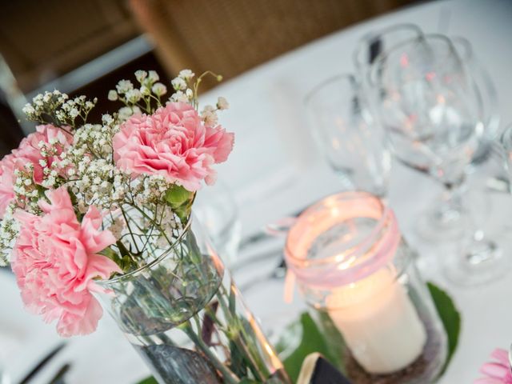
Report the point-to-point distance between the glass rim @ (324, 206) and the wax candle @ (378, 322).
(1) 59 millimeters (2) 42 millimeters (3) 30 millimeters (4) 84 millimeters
(4) 84 millimeters
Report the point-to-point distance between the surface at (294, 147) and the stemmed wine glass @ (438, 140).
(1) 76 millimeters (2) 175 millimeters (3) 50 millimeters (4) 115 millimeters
(2) 175 millimeters
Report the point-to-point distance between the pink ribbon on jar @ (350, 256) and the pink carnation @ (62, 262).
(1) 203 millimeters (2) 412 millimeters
(1) 203 millimeters
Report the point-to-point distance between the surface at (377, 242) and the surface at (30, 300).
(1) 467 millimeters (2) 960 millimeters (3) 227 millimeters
(3) 227 millimeters
